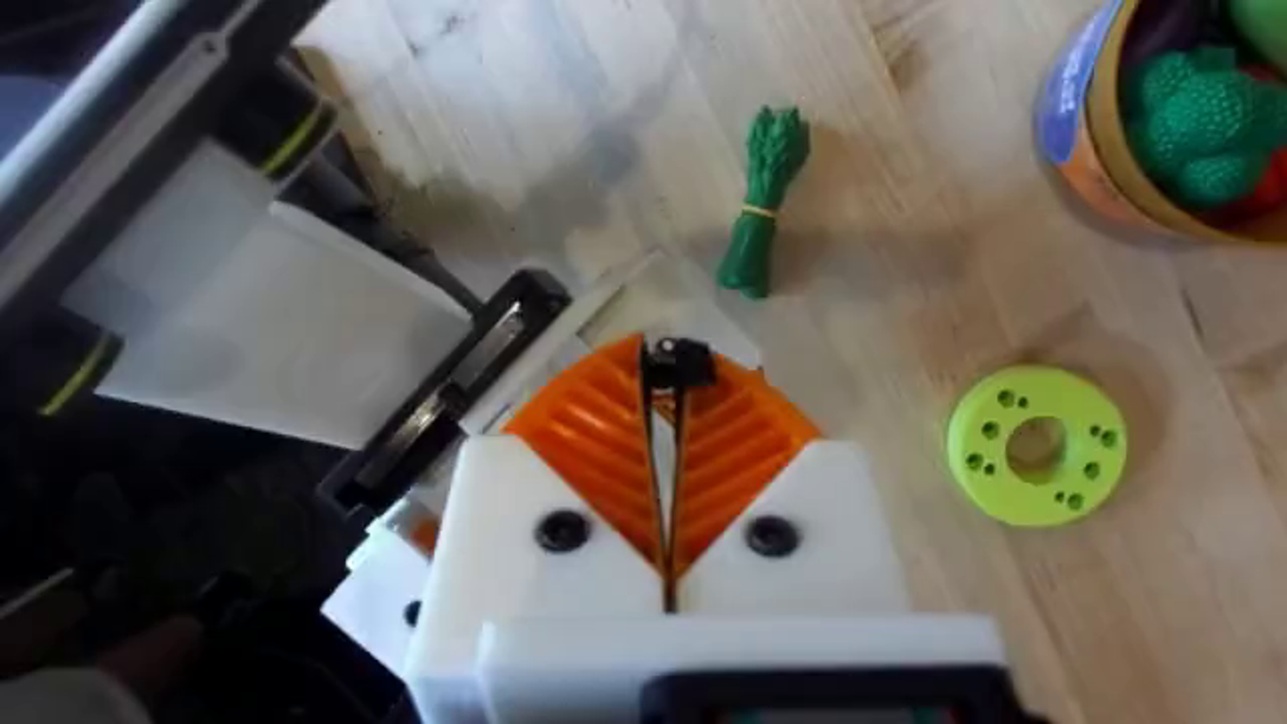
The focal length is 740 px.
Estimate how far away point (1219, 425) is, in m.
0.418
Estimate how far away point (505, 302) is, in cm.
24.1
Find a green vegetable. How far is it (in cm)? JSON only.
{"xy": [765, 171], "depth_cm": 40.0}
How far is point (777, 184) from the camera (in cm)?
40.2
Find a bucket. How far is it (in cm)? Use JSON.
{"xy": [1078, 123], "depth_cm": 34.2}
